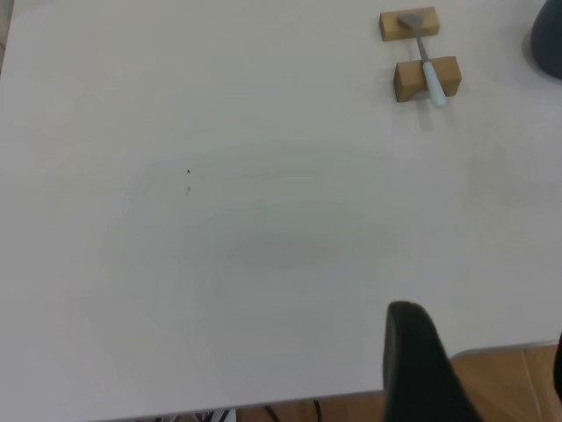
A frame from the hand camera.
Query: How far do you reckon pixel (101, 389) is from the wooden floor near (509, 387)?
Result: 97.3cm
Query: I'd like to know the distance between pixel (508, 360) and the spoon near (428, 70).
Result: 87.1cm
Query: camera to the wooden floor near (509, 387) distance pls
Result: 116.9cm
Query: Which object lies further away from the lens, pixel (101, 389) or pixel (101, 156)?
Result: Pixel (101, 156)
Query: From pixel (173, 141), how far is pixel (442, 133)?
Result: 27.9cm
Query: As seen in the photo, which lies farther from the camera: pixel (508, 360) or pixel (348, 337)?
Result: Pixel (508, 360)
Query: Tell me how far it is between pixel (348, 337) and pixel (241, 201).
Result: 16.8cm
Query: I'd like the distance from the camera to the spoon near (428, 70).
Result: 53.9cm
